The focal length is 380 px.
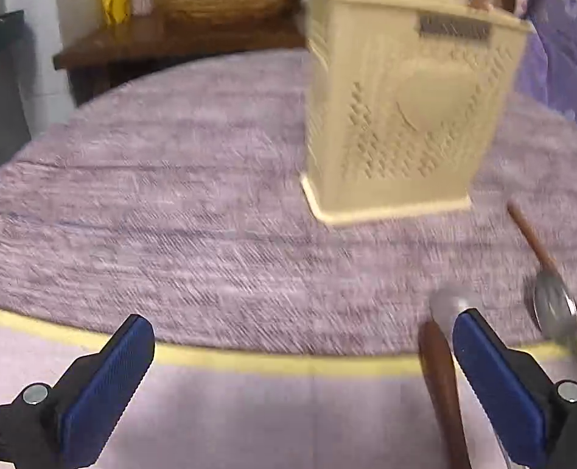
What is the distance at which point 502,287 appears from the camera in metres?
0.222

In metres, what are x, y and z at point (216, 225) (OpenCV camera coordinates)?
(-0.051, -0.006, 0.261)

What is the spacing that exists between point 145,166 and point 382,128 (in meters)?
0.209

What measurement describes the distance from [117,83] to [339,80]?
0.761 m

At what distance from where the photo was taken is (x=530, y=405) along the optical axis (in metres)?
0.061

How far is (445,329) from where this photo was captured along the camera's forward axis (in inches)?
7.57

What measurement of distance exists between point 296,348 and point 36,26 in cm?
94.2

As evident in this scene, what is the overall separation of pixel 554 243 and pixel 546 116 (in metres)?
0.302

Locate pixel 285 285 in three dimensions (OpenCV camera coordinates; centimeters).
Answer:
(-0.2, 3.1, 22.5)

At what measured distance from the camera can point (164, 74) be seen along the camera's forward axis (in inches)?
19.12

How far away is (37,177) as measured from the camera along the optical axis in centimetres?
29.6

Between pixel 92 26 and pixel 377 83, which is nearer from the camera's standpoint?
pixel 377 83

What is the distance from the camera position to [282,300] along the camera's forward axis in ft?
0.710

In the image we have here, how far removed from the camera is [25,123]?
2.653ft

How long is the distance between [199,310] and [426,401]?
134 millimetres

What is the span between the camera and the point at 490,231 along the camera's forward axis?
26.3 cm

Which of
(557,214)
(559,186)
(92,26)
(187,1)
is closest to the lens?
(557,214)

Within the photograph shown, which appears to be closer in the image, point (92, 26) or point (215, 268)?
point (215, 268)

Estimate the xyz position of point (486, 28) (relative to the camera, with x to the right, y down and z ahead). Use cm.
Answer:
(11.6, -12.0, 17.3)

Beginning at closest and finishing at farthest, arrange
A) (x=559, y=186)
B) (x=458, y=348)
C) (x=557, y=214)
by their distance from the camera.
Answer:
(x=458, y=348), (x=557, y=214), (x=559, y=186)

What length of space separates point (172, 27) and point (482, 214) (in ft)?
2.586

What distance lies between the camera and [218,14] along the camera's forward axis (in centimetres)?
68.3

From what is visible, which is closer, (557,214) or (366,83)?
(366,83)
